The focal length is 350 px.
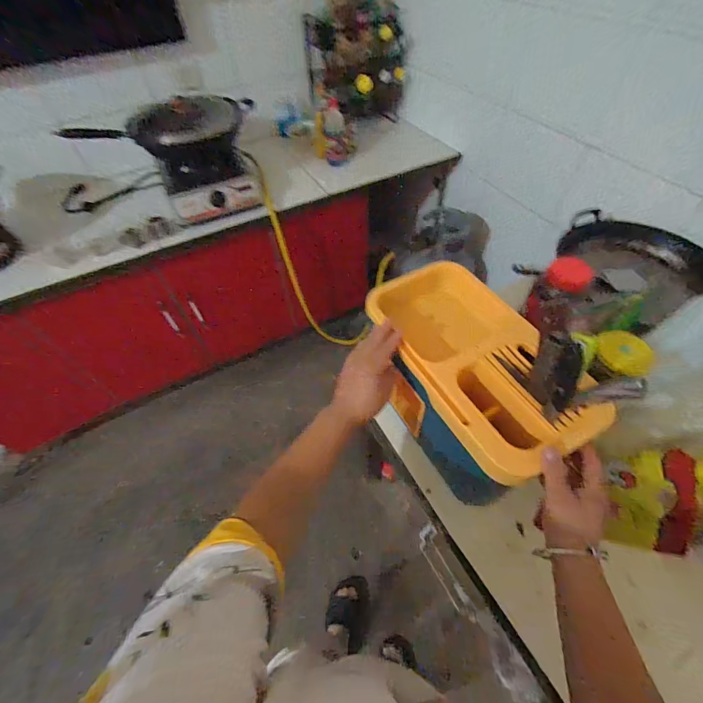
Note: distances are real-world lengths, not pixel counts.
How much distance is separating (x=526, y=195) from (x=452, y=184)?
1.116 feet

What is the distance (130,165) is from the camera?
1.28 meters

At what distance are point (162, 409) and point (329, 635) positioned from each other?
870 mm

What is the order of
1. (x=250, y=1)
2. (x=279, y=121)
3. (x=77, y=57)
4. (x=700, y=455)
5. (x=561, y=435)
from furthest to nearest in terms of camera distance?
(x=279, y=121)
(x=250, y=1)
(x=77, y=57)
(x=700, y=455)
(x=561, y=435)

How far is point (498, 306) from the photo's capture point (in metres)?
0.55

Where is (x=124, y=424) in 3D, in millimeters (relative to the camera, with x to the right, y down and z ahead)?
(-577, 185, 884)

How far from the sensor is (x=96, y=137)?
47.20 inches

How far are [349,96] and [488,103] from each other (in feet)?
1.81

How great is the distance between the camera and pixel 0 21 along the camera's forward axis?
0.96m

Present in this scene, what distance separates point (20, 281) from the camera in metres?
1.17

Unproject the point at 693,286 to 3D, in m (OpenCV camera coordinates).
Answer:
(0.815, -0.155, 0.826)

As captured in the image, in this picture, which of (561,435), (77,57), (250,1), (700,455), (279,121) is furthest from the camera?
(279,121)

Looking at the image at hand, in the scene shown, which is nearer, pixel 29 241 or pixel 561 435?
pixel 561 435

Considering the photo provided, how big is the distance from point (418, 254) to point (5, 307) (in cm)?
129.1

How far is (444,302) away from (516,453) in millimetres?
266

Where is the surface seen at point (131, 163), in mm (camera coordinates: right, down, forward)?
(-813, -693, 1280)

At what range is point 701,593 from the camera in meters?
0.48

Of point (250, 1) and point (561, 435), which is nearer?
point (561, 435)

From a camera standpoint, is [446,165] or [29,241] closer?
[29,241]

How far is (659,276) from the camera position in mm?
870

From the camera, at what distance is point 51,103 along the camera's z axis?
43.72 inches

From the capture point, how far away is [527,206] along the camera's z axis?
126.8 cm

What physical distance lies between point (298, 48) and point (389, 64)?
366 millimetres
